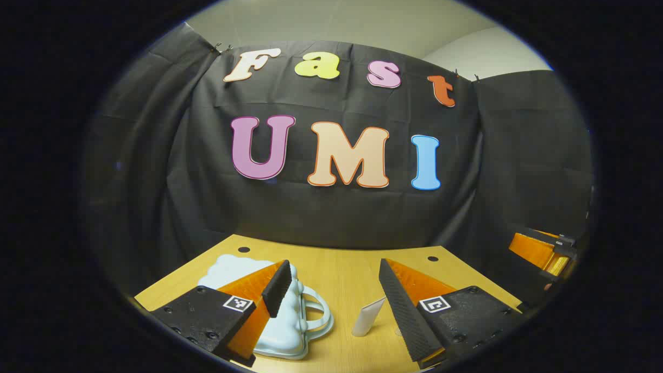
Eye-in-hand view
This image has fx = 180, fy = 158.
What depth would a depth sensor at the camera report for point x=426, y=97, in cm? ~65.3 centimetres
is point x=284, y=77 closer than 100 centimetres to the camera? yep
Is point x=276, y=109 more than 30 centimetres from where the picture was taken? yep
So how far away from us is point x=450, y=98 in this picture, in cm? ~65.2 centimetres
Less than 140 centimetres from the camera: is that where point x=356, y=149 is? yep
